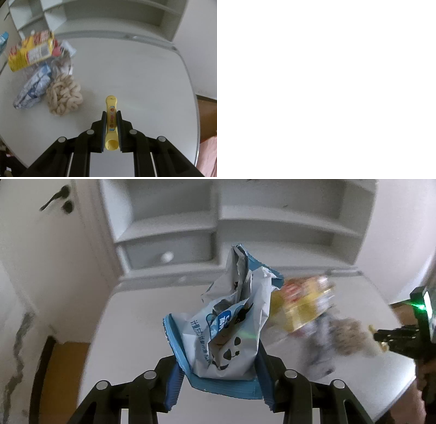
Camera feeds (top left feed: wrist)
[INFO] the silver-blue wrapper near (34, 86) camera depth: 0.132 metres
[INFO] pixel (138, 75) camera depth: 0.173 metres
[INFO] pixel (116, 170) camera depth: 0.097 metres
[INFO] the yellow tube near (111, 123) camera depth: 0.102 metres
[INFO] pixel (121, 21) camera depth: 0.299 metres
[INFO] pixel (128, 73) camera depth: 0.175 metres
